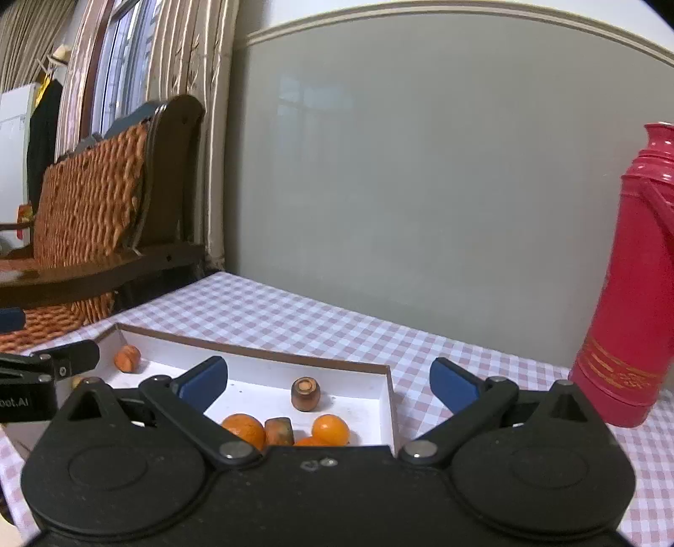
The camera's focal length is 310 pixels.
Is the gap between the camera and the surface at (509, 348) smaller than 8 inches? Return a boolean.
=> False
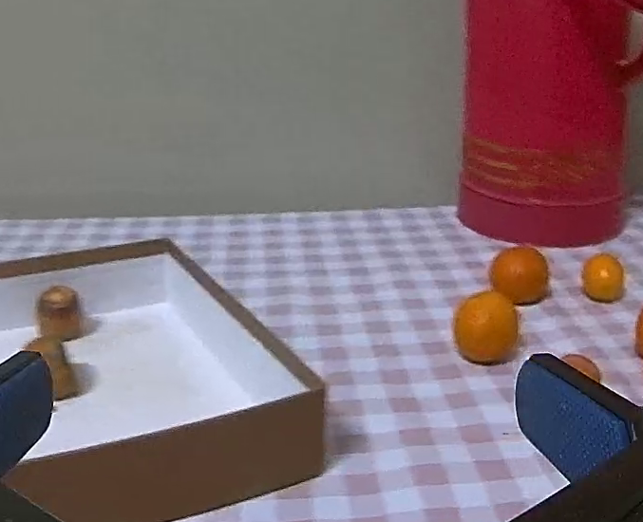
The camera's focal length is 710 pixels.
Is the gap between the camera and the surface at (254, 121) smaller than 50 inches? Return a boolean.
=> True
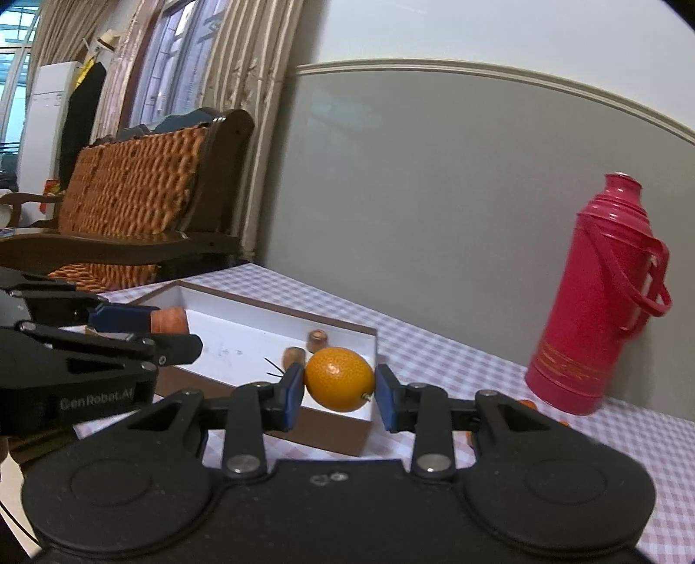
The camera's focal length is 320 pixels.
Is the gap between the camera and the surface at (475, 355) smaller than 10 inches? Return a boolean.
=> False
